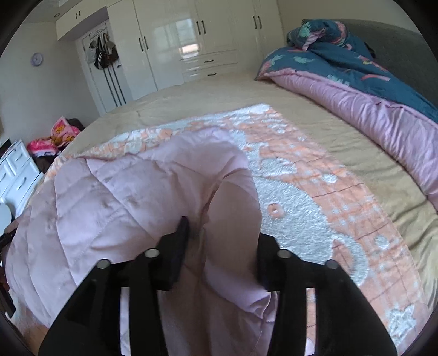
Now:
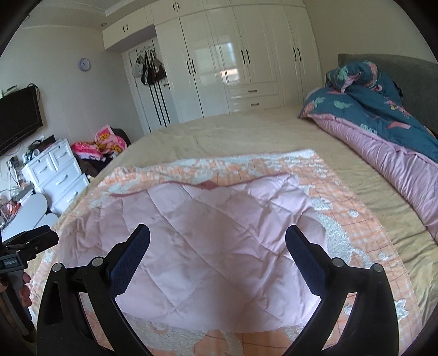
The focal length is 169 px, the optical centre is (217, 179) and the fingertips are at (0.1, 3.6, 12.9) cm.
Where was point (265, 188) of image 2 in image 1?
[172, 146]
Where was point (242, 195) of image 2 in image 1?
[145, 162]
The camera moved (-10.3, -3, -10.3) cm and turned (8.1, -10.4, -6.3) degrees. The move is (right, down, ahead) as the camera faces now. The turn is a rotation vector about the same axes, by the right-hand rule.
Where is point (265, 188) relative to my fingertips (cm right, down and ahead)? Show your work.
In image 1: (172, 146)
Lens distortion: small
Corrected for the turn = (172, 146) rotated by (-8.1, 10.4, 6.3) degrees = (207, 168)
Parallax in x = 207 - 265 = -58 px
Pixels from centre = 207 - 217 = -10 px
Depth = (focal length * move right - pixels from centre * move ahead) / parallax = (169 * (-10.3) - (-10) * (-10.3)) / (-58) = (-1740.7 - 103) / (-58) = -1843.7 / (-58) = 31.8 cm
Right of the camera: about 9.3 cm
Down from the camera: about 1.7 cm
Offset = (right, down, depth) - fingertips = (9.3, 1.7, 31.8) - (0.1, 3.6, 12.9) = (9.2, -1.9, 18.9) cm
Would the fingertips close on that exact spot? no
